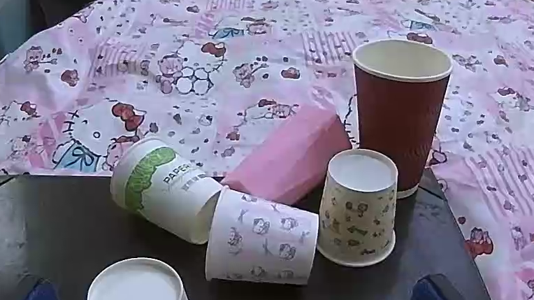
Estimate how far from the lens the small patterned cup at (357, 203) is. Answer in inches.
11.6 in
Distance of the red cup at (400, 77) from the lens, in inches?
11.8 in
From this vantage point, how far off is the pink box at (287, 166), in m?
0.352 m
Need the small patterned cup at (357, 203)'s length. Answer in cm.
9.1 cm
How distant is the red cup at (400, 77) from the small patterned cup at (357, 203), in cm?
9.9 cm
